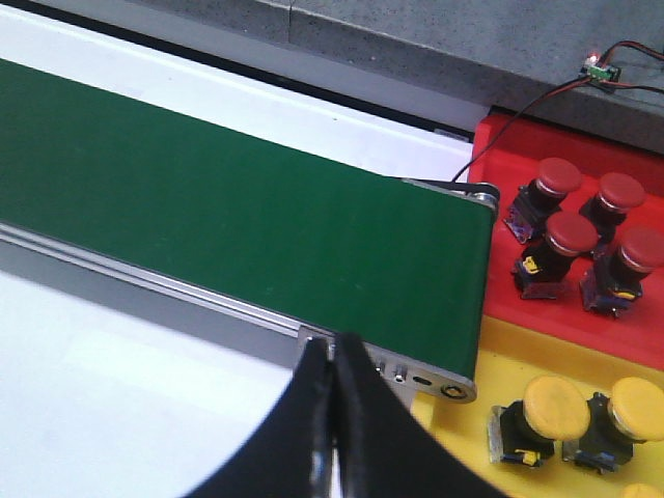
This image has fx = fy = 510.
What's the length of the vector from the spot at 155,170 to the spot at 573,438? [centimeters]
32.4 centimeters.
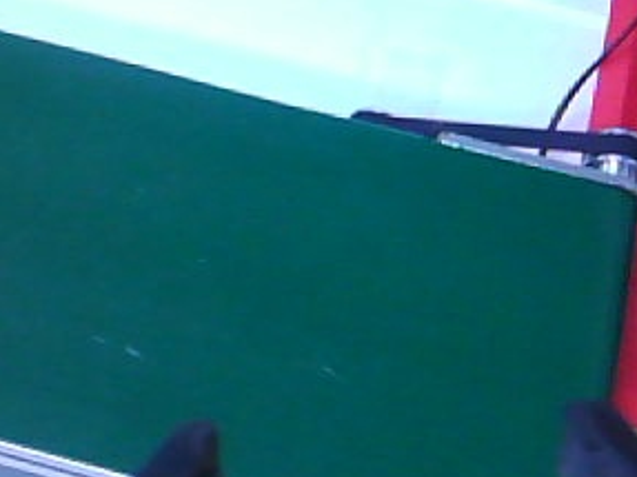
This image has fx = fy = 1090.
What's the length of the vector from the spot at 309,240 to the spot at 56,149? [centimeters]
9.6 centimeters.
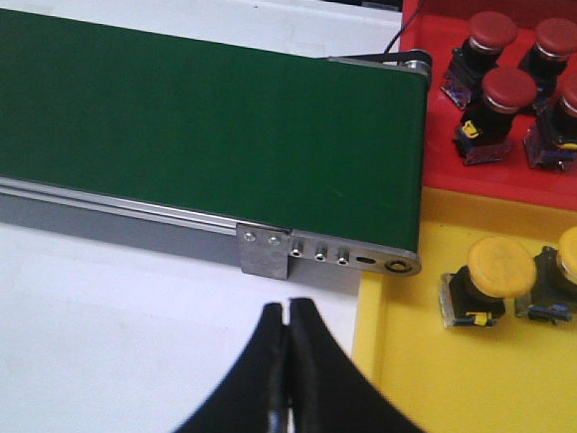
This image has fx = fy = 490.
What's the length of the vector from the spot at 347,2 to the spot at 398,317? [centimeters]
34.4 centimeters.
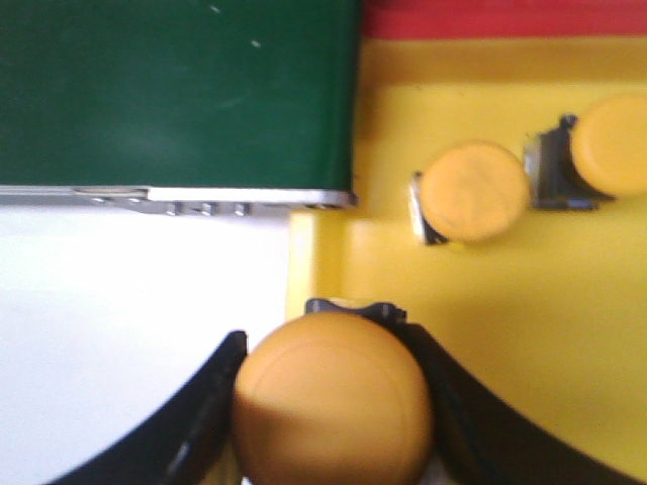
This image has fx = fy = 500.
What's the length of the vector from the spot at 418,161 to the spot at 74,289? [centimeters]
19.6 centimeters.
